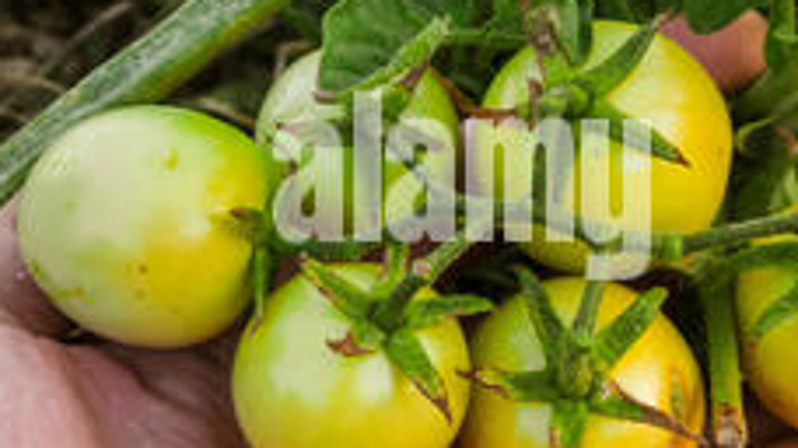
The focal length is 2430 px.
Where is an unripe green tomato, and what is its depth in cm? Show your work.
Pixel: (610, 162)
Opposite edges: (470, 159), (729, 138)
Size in the image = √((729 - 470)² + (159 - 138)²) = 260 px
True size ≈ 4.0 cm
Depth = focal length × true size / size in the image = 2430 × 4.0 / 260 = 37.4 cm
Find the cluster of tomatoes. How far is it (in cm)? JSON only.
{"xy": [530, 351], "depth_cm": 37.5}
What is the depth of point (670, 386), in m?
0.38
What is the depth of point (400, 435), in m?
0.36
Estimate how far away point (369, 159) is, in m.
0.37
